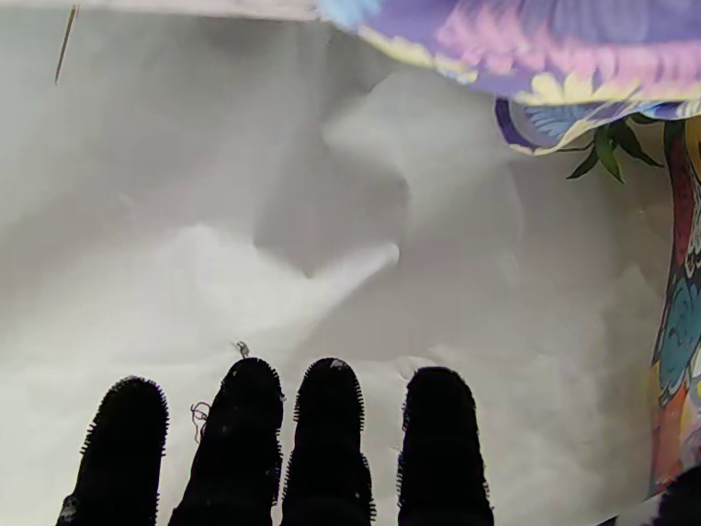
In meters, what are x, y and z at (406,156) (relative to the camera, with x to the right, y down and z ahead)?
(0.094, -0.184, 0.892)

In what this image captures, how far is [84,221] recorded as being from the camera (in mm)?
566

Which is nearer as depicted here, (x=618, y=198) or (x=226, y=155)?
(x=226, y=155)

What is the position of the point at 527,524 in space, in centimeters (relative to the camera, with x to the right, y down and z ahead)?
(35.5, 52.9, 103.6)

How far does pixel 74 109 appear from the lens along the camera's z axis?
0.548m

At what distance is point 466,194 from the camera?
0.971 m

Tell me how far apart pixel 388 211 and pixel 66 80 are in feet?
1.759

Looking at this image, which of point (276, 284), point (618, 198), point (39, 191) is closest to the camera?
point (39, 191)

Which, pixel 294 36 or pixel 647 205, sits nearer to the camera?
pixel 294 36

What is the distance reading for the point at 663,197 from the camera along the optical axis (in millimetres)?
1100

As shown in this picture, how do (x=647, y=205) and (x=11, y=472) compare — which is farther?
(x=647, y=205)

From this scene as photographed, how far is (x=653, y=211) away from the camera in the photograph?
1.093 meters

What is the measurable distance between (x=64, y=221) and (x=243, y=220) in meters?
0.223

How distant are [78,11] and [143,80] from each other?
95 millimetres

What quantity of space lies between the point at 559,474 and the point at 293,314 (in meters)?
0.684

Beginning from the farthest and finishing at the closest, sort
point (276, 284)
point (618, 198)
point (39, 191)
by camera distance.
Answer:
point (618, 198) → point (276, 284) → point (39, 191)

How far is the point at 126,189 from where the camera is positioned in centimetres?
58.6

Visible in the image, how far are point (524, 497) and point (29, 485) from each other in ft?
2.916

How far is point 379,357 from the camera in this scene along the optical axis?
89.6cm

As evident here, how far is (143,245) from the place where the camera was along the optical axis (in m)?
0.605

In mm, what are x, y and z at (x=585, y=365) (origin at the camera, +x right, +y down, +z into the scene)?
(475, 210, 1066)

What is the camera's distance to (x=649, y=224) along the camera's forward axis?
1091 mm

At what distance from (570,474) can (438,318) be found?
0.466 metres
